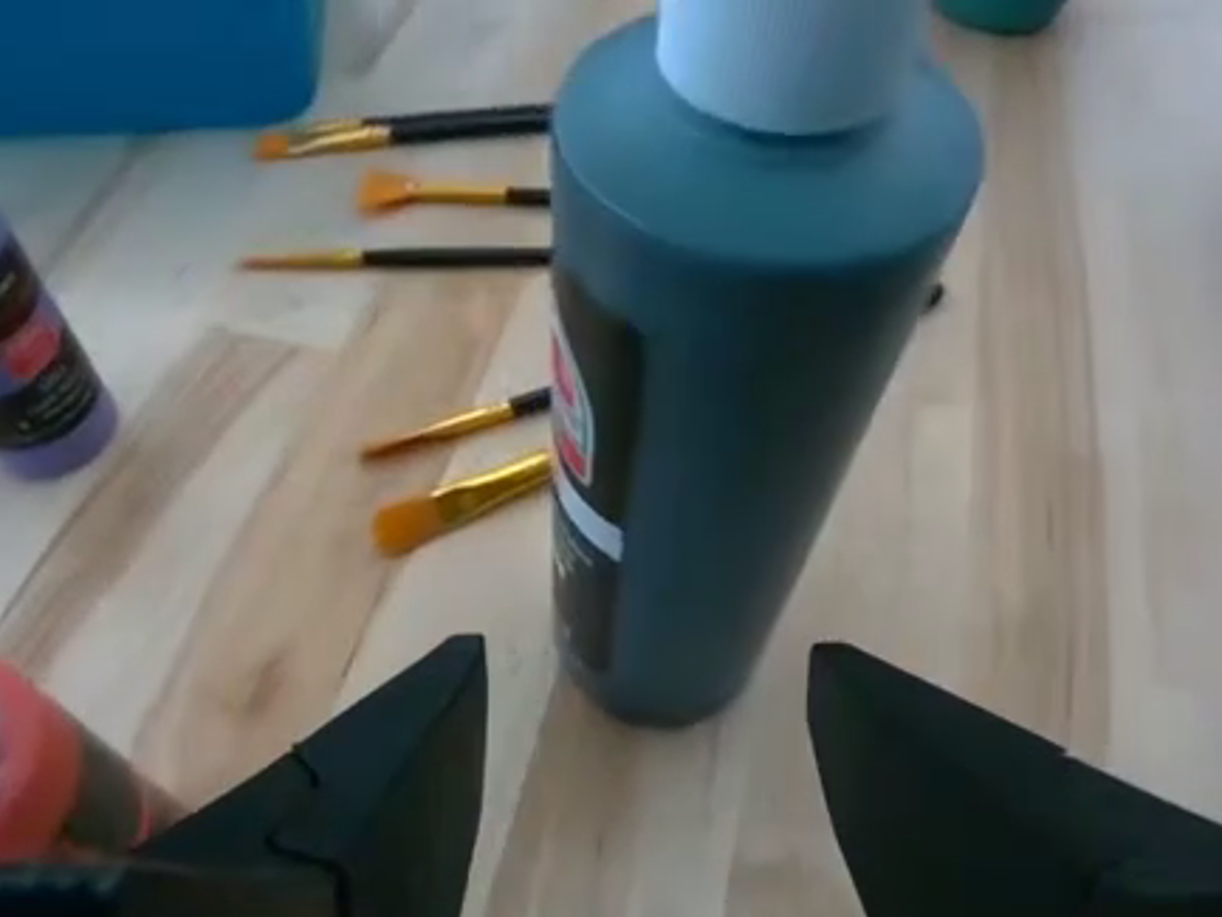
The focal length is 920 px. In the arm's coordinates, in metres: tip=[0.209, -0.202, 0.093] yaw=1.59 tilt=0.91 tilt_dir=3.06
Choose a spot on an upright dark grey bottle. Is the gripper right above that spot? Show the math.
Upright dark grey bottle: pixel (743, 368)
Spot straight below the gripper: (560, 844)
Offset right in the picture ≈ 0.008 m
Offset up in the picture ≈ 0.028 m
Picture right, in the arm's axes = (cos(yaw), sin(yaw)) = (cos(1.59), sin(1.59)) = (-0.019, 1.000)
Picture up, in the arm's axes = (-sin(yaw), cos(yaw)) = (-1.000, -0.019)
Move = offset right · picture right + offset up · picture up = 0.008 · (-0.019, 1.000) + 0.028 · (-1.000, -0.019) = (-0.028, 0.007) m
New position = tip + move = (0.209, -0.202) + (-0.028, 0.007) = (0.181, -0.195) m
Length of the move = √((-0.028)² + 0.007²) = 0.029 m
Lined up (within 0.02 m)? 0.029 ≥ 0.02, so no
